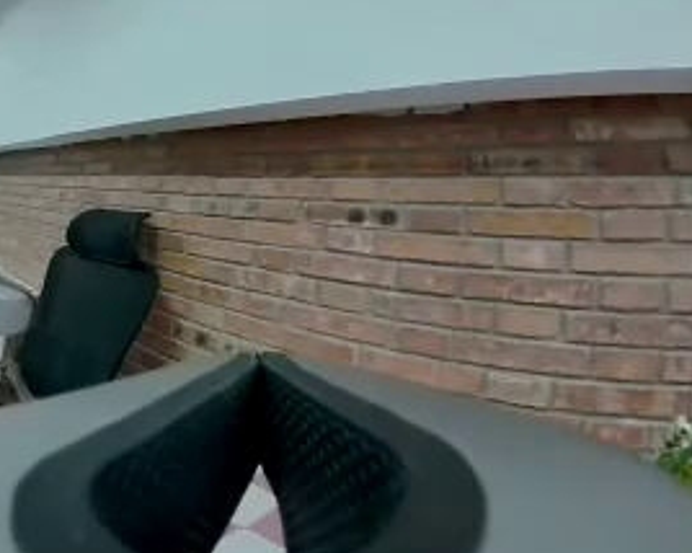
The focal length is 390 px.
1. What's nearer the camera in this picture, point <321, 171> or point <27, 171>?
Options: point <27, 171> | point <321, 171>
point <321, 171>
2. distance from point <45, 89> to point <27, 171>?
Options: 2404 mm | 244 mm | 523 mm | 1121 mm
523 mm
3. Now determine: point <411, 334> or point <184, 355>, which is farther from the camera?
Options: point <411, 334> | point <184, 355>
point <184, 355>
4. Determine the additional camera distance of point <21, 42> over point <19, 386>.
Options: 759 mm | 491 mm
759 mm
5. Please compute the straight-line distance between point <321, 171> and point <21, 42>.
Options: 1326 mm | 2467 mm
2467 mm
